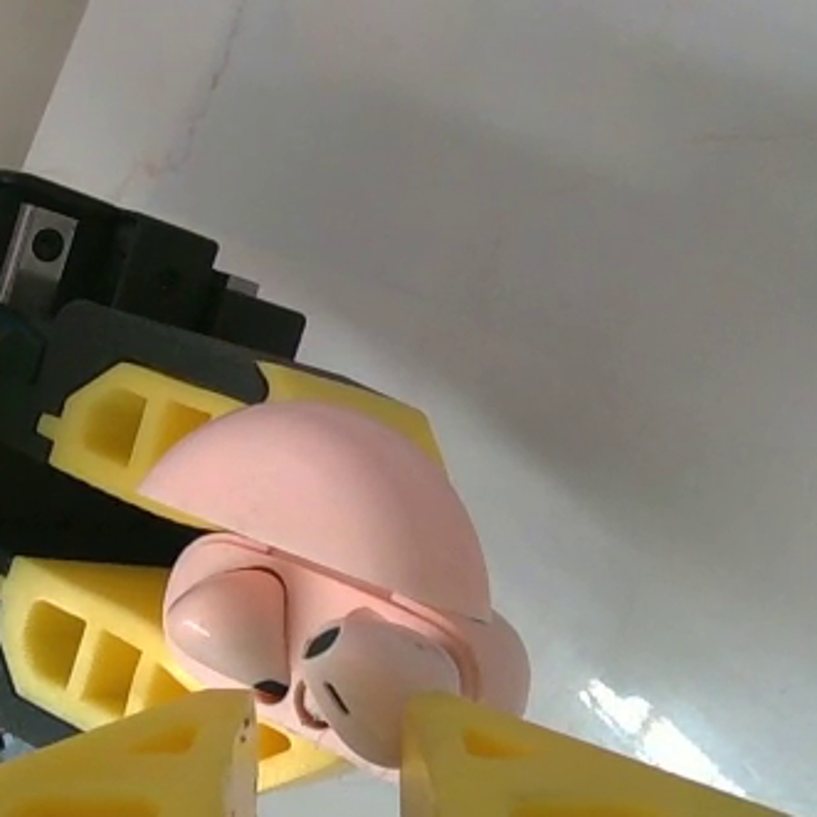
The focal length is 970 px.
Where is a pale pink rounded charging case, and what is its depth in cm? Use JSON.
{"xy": [346, 536], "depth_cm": 11.5}
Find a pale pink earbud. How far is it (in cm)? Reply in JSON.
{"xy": [366, 665], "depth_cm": 10.7}
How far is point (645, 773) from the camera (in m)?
0.072
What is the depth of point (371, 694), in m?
0.106
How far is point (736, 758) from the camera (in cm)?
20.6
